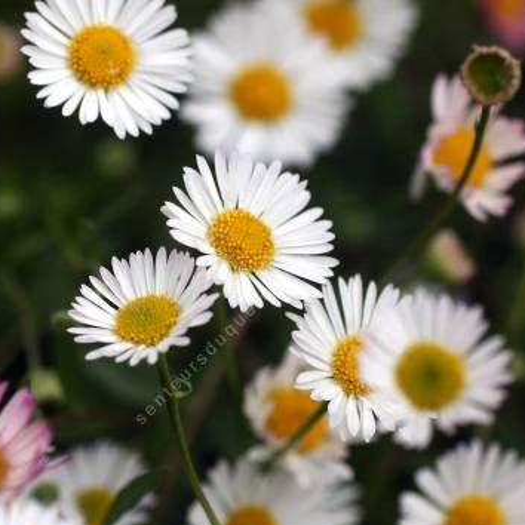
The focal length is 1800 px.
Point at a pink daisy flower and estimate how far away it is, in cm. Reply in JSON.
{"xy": [459, 150], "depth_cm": 22.5}
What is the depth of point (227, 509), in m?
0.220
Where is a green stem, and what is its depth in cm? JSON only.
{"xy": [450, 202], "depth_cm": 20.9}
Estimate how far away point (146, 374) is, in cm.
24.7
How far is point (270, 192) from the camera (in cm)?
19.6
